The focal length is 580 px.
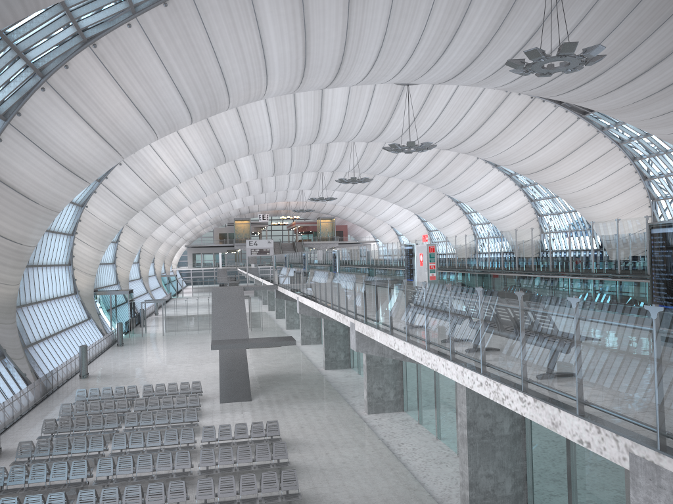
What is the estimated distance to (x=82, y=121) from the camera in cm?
2562

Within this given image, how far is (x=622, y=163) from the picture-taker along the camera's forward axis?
49.9 metres

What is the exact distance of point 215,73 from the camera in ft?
89.3

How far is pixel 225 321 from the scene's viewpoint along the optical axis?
2772 centimetres

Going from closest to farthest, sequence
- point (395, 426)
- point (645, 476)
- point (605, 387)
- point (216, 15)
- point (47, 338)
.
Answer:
point (645, 476) → point (605, 387) → point (395, 426) → point (216, 15) → point (47, 338)

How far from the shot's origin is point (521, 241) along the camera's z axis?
60.1ft

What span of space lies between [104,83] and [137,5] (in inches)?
150

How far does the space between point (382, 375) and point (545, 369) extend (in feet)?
62.3

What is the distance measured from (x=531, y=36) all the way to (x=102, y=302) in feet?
129

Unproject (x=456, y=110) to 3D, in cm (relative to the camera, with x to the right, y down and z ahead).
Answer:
(966, -1140, 4693)

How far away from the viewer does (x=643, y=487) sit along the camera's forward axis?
442cm

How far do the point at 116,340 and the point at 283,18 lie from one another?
1295 inches

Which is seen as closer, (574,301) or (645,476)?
(645,476)

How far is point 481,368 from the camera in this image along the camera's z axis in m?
7.09

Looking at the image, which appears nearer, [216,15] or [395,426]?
[395,426]

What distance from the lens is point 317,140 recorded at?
166 ft

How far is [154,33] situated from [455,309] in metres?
20.9

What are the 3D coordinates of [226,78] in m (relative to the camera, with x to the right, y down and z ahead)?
(-5.28, -8.34, 27.96)

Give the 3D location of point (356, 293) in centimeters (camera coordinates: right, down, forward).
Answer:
(46, 95, 1348)

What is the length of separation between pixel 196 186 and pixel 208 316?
57.4ft

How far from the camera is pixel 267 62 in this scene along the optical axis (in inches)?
1106

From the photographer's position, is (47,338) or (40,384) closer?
(40,384)

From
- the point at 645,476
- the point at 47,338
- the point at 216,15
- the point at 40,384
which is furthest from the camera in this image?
the point at 47,338
